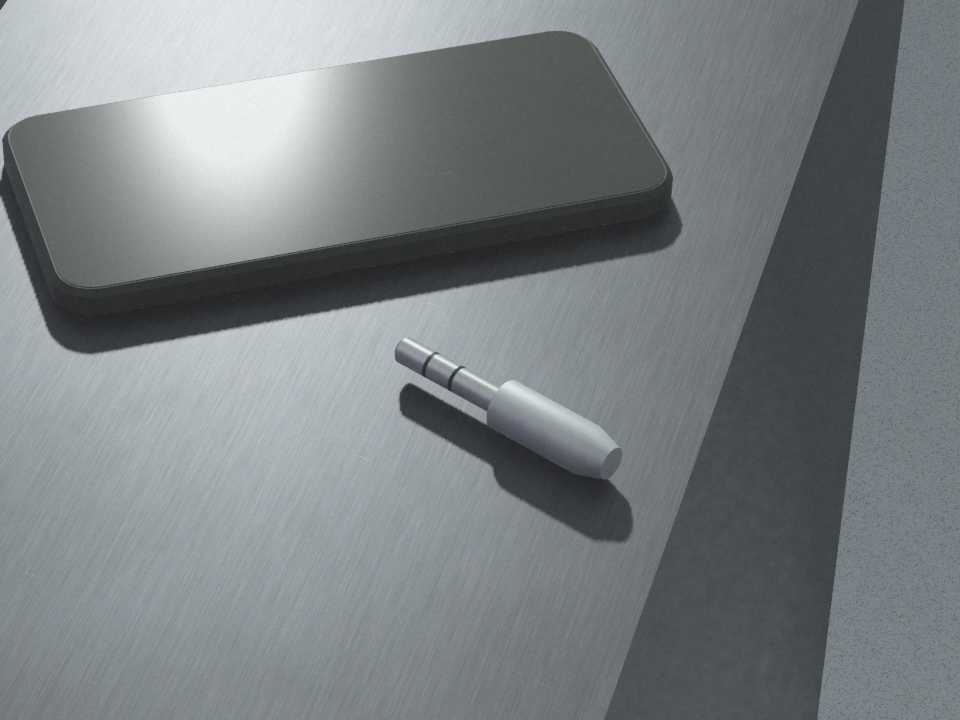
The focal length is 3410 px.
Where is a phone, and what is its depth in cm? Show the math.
Pixel: (329, 171)
Endpoints: (25, 223), (636, 113)
Apparent size = √((636 - 25)² + (223 - 113)²) = 621 px
Physical size ≈ 15.3 cm
Distance = focal length × physical size / apparent size = 3410 × 15.3 / 621 = 84.0 cm
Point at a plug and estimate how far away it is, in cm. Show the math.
Pixel: (521, 414)
Endpoints: (494, 429), (520, 383)
Apparent size = √((520 - 494)² + (429 - 383)²) = 53 px
Physical size ≈ 1.2 cm
Distance = focal length × physical size / apparent size = 3410 × 1.2 / 53 = 77.2 cm
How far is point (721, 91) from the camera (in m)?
0.87
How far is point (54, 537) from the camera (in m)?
0.73
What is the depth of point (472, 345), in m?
0.79
